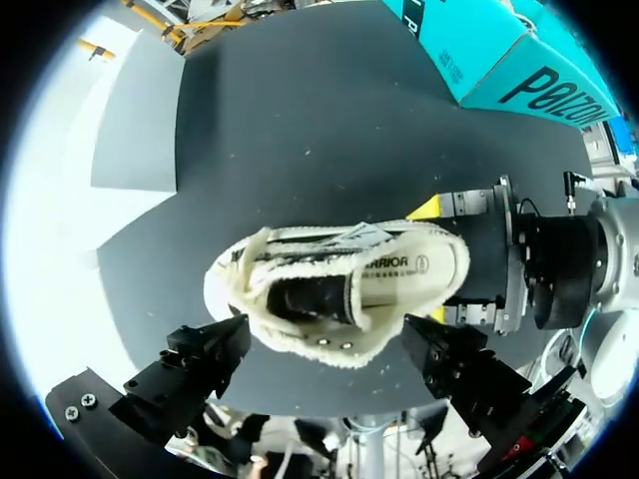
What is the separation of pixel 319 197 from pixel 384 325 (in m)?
0.138

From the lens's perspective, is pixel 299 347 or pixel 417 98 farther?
pixel 417 98

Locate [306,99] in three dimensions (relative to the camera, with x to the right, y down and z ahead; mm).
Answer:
(-26, -170, 198)

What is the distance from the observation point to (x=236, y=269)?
0.154 m

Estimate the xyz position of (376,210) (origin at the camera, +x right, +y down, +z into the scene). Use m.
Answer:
(0.048, -0.037, 0.206)

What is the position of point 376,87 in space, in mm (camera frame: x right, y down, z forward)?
(55, -185, 187)

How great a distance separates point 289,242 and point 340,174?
0.294 ft

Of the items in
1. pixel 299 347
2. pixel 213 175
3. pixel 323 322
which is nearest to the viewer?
pixel 299 347

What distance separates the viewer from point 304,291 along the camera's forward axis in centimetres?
15.8

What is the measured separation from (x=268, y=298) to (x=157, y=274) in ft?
0.799

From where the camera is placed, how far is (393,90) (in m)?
0.185

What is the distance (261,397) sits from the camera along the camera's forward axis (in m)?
0.260

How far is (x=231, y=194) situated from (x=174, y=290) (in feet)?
0.583

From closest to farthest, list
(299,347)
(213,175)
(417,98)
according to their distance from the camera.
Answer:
(299,347) → (417,98) → (213,175)

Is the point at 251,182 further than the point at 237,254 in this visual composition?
Yes

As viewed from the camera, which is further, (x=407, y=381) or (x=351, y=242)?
(x=407, y=381)

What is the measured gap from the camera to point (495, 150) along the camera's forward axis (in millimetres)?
178

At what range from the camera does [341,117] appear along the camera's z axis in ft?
0.647

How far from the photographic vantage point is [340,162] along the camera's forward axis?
0.204m

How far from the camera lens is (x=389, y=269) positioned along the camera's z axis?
185 millimetres

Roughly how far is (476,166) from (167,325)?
509 mm

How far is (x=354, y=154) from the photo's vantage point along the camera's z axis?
20.1 cm
